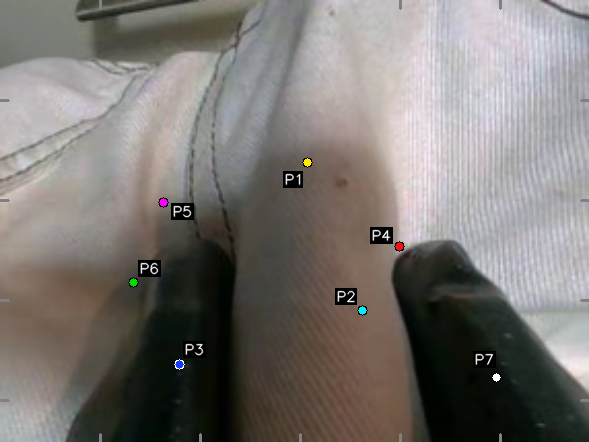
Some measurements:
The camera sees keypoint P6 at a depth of 0.101 meters.
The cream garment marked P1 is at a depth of 0.077 meters.
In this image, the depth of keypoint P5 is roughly 0.104 meters.
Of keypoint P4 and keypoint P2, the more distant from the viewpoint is keypoint P4.
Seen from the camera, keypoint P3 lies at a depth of 0.061 meters.
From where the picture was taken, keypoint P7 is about 0.062 meters away.
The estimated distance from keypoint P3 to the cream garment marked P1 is 0.031 meters.
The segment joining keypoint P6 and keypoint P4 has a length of 0.045 meters.
